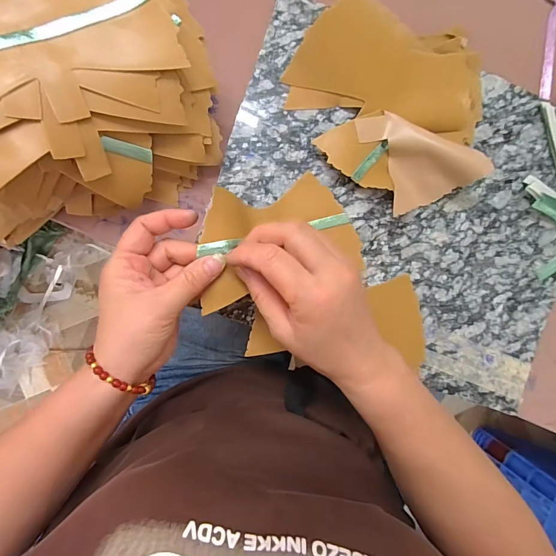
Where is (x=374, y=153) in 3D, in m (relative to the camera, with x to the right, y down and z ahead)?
(0.086, -0.113, 0.317)

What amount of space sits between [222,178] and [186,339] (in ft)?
0.678

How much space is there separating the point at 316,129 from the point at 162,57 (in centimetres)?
14.6

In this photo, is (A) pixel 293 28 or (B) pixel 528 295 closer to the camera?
(A) pixel 293 28

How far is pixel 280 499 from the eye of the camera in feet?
0.745

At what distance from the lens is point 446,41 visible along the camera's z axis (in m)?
0.312

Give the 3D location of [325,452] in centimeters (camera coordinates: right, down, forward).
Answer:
(4.1, 15.4, 32.2)

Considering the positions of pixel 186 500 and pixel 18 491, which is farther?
pixel 18 491

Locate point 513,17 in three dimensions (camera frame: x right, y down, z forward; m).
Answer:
(0.244, -0.272, 0.368)

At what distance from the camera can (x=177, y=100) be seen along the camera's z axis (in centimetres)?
24.6

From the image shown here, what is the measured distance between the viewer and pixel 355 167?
31.1 centimetres

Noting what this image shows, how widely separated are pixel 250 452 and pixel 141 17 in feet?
1.066

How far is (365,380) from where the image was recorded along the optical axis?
251mm

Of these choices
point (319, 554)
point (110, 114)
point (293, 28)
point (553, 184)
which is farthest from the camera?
point (553, 184)

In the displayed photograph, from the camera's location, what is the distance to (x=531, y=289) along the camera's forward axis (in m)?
0.363

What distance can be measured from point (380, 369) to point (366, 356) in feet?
0.051

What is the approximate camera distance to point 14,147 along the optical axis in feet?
0.677

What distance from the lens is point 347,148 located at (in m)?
0.307

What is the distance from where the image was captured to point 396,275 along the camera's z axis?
341 mm

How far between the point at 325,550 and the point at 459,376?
227mm

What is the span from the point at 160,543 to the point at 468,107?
394mm

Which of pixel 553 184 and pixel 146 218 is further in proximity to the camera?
pixel 553 184

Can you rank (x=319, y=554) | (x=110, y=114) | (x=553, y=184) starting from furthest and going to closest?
(x=553, y=184) → (x=110, y=114) → (x=319, y=554)
